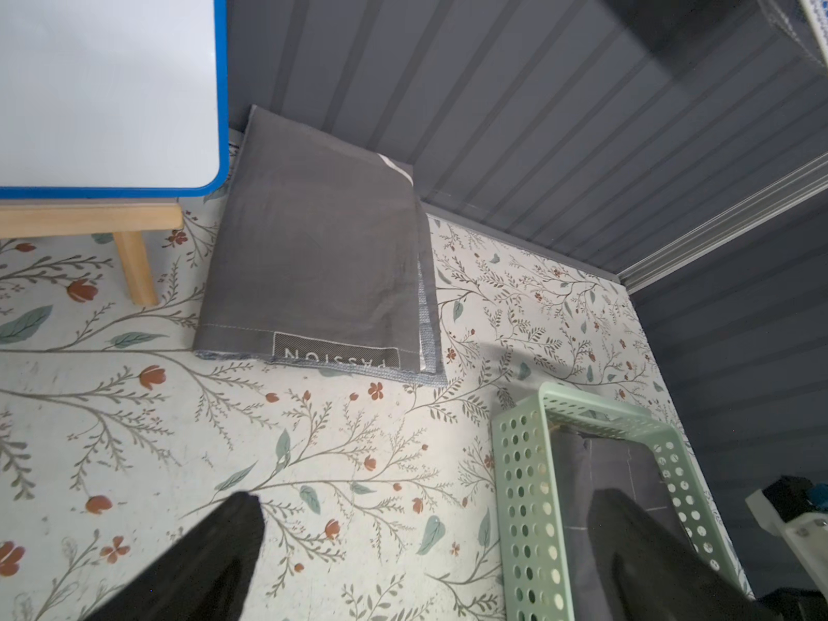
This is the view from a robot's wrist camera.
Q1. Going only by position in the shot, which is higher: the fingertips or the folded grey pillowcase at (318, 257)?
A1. the folded grey pillowcase at (318, 257)

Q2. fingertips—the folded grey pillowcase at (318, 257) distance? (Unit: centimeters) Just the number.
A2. 27.1

